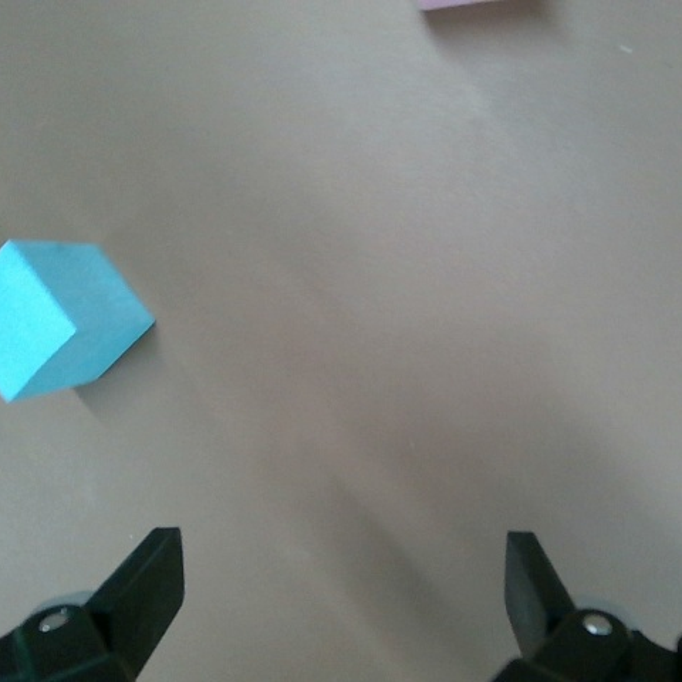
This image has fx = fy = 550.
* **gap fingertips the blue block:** 20.2cm
